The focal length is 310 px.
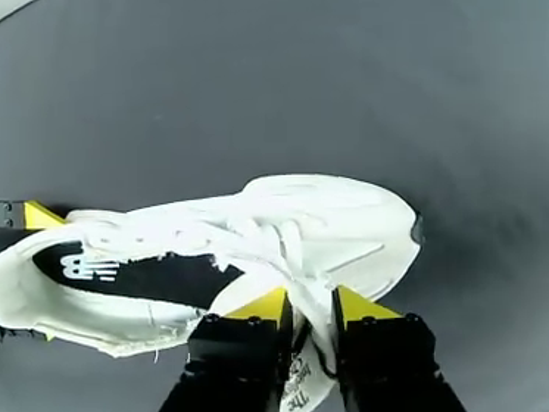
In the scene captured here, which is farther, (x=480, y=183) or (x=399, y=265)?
(x=480, y=183)

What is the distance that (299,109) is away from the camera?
230 mm

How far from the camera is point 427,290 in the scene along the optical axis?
0.767 feet

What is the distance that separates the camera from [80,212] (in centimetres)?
23.0

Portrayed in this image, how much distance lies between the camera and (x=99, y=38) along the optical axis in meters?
0.227

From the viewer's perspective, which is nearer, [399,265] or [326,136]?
[399,265]

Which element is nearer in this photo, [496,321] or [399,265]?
[399,265]

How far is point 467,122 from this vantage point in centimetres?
22.9

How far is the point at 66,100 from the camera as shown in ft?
0.751

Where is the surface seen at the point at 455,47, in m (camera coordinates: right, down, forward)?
(0.169, -0.148, 0.227)

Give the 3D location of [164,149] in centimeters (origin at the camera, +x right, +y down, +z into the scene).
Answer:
(-8.8, -4.3, 23.1)

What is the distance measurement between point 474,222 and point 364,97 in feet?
0.486

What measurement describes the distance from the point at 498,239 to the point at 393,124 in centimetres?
15.0

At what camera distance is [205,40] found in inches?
8.95

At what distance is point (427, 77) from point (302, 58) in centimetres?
11.1

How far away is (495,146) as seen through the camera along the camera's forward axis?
23.0 cm

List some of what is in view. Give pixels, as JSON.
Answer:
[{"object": "shoe", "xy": [203, 253]}]

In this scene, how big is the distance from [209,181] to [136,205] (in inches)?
2.57
